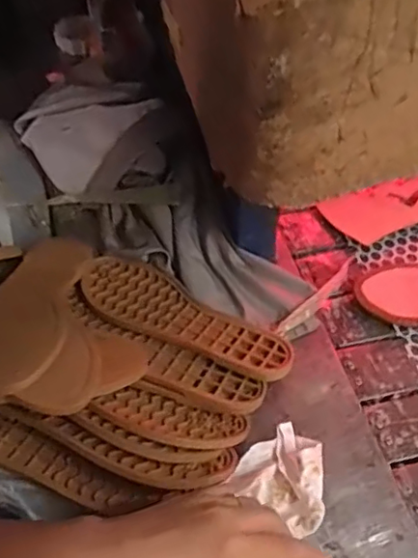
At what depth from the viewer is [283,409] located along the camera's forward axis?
0.515 m

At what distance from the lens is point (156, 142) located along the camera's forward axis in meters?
0.657

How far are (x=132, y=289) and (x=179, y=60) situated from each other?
0.839 ft

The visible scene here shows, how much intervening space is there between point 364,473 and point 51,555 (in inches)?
10.47

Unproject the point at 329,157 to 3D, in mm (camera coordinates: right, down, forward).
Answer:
(100, -98, 499)

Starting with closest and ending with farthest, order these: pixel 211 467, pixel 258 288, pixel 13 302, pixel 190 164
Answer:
pixel 211 467
pixel 13 302
pixel 258 288
pixel 190 164

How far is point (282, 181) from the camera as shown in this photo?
1.674 feet

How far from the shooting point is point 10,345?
18.52 inches

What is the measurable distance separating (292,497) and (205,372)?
0.423 ft

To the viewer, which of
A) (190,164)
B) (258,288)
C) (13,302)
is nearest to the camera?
(13,302)

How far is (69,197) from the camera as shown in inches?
25.95

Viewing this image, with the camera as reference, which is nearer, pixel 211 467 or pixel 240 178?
pixel 211 467

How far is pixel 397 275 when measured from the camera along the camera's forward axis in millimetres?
642

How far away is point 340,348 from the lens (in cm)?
58.5

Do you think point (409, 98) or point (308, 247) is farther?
point (308, 247)

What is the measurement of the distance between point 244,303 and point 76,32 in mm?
516

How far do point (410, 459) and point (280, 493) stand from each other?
139 mm

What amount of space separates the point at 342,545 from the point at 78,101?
0.569 metres

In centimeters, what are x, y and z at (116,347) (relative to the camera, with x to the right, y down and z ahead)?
(-8.1, 6.0, 51.1)

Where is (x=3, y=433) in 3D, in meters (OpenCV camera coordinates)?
(-0.168, 0.127, 0.472)

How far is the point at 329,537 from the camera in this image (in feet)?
1.449

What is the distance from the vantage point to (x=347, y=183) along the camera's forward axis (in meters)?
0.522
